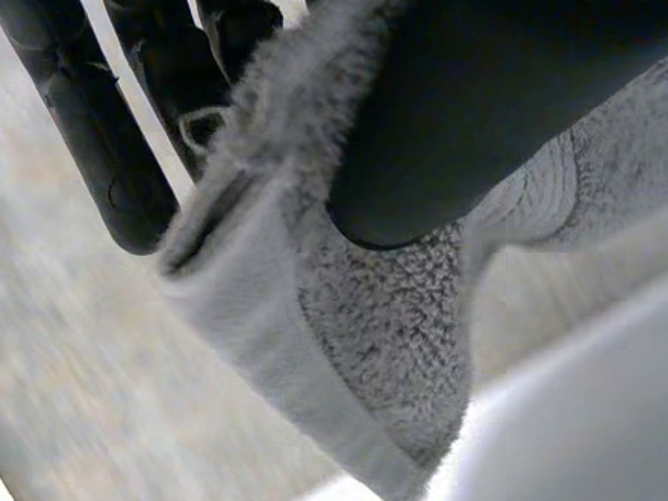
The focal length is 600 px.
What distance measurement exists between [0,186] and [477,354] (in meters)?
0.496

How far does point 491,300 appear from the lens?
62.0 centimetres

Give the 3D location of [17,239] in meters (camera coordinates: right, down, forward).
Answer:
(-0.298, -0.010, 0.547)

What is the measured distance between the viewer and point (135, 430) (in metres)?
0.574

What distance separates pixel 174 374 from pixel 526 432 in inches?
12.81

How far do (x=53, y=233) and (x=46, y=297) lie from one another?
0.200 ft

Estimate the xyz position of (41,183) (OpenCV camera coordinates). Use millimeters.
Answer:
(-276, -63, 547)

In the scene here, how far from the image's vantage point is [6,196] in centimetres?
54.3

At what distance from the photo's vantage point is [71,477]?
56.8 centimetres

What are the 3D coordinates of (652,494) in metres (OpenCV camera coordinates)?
(0.200, 0.153, 0.382)

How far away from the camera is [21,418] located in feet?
1.829

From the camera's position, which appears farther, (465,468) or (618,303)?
(618,303)

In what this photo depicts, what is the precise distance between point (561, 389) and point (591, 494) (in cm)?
14.8

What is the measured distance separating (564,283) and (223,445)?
1.268 ft

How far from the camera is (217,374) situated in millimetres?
583

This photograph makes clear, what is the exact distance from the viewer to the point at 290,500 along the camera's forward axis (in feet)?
1.969

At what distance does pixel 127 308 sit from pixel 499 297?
372 mm

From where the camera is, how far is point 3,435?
55.6 centimetres

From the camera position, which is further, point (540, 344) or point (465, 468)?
point (540, 344)

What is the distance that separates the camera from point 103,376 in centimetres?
56.6
